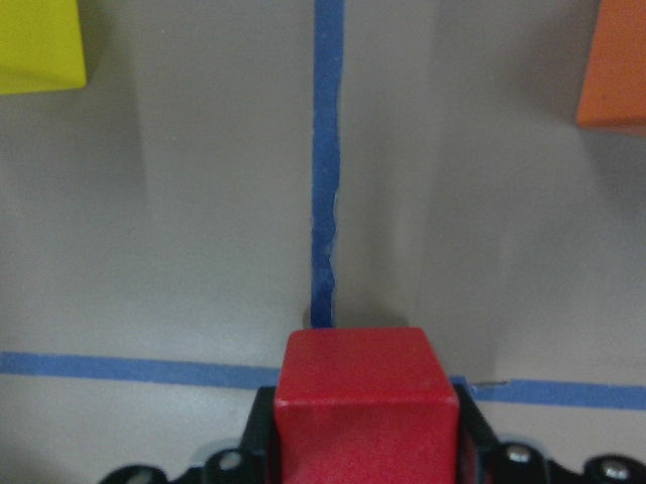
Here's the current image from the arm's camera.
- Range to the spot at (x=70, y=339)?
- The camera is 18.9 cm from the spot at (x=70, y=339).
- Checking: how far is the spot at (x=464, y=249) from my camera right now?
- Close to 16.6 cm.
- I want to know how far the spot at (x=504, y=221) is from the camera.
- Around 16.3 cm.
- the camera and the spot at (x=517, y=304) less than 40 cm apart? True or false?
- True.
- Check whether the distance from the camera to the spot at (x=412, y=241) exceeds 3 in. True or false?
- True.
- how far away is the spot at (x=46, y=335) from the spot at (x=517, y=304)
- approx 18.4 cm
